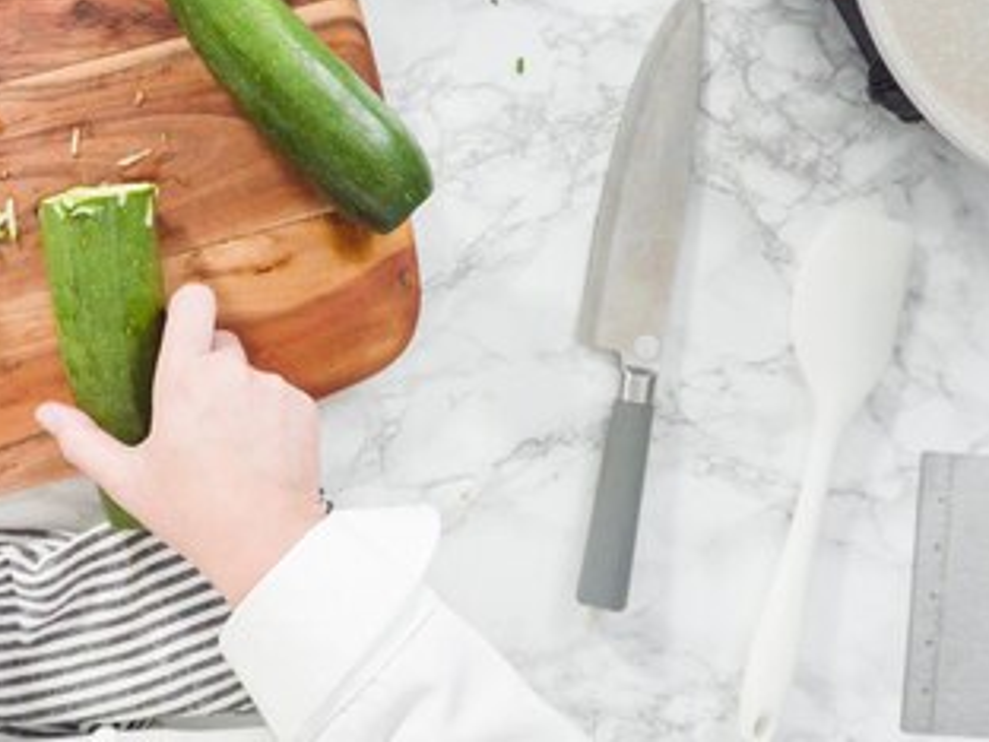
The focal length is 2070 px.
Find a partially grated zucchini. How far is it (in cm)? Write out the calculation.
Position in the image: (106, 305)
Edges: (96, 188), (128, 527)
Span in the image = √((128 − 96)² + (527 − 188)²) = 341 px
Actual span ≈ 16.8 cm
Distance = focal length × actual span / span in the image = 2070 × 16.8 / 341 = 102.0 cm
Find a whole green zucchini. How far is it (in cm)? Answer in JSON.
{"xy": [277, 61], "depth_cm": 101.3}
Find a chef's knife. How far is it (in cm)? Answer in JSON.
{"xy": [641, 280], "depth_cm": 107.9}
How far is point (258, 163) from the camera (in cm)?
106.0
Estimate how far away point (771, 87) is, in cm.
110.2
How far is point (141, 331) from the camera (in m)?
1.030
